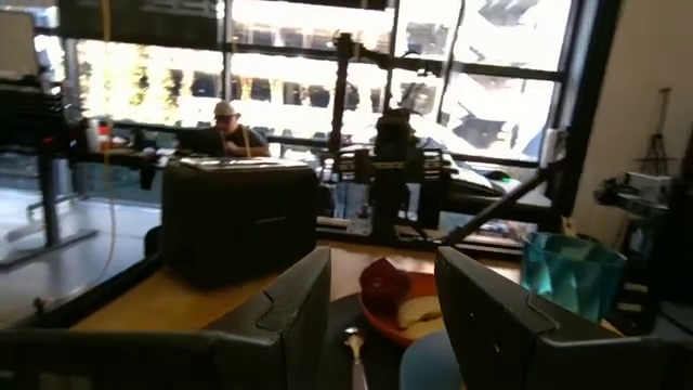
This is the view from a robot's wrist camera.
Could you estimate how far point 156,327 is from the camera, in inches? 16.3 in
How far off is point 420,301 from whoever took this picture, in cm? 48.1 cm
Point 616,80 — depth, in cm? 282.9 cm
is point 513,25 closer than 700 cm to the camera Yes
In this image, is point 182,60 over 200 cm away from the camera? Yes
